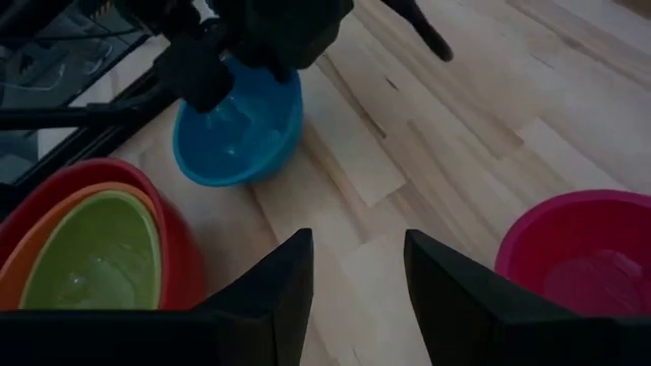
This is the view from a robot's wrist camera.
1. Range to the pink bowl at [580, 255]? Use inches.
8.7 in
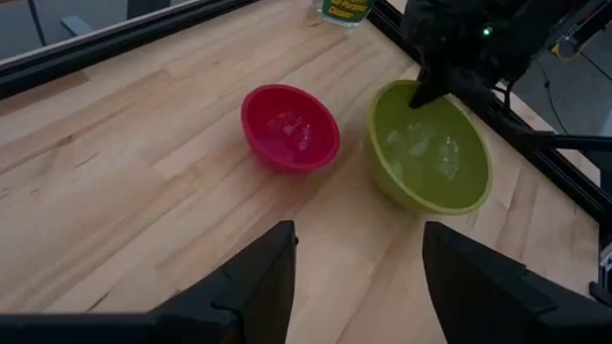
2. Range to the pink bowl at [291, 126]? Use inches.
18.8 in
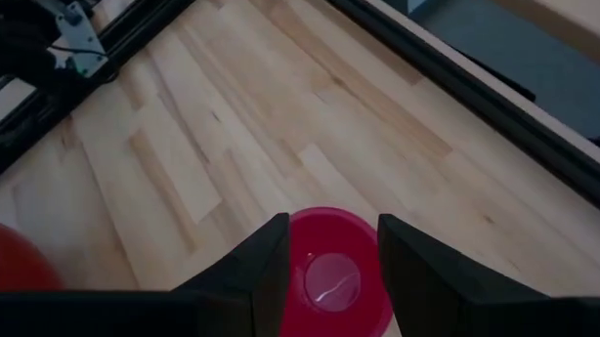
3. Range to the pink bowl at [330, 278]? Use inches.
11.1 in
